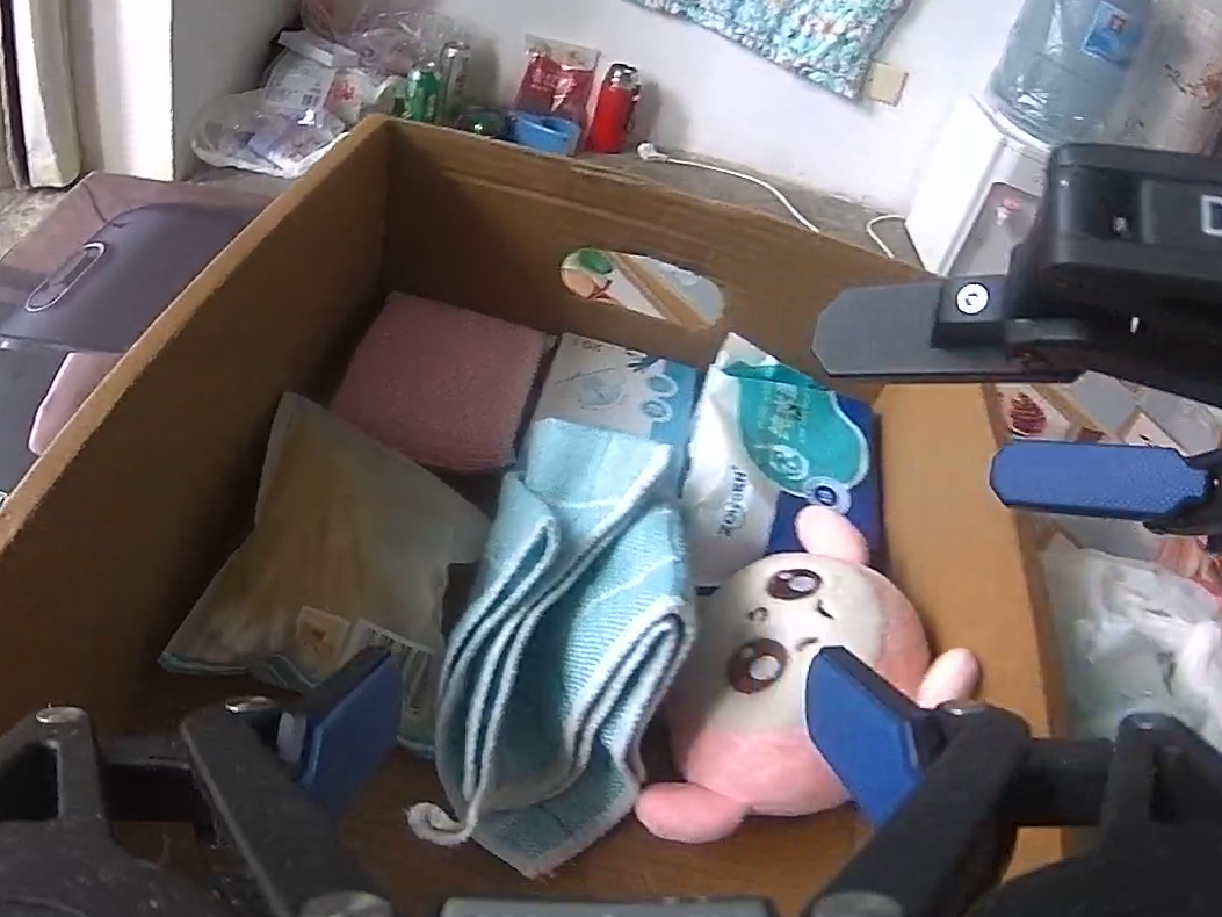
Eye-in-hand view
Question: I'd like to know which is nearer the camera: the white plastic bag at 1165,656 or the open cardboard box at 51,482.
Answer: Closer: the open cardboard box

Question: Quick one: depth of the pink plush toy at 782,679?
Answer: Its depth is about 26.0 cm.

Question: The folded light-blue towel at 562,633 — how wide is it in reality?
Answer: About 6.8 cm.

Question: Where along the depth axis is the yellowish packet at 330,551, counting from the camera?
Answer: Roughly 29.4 cm.

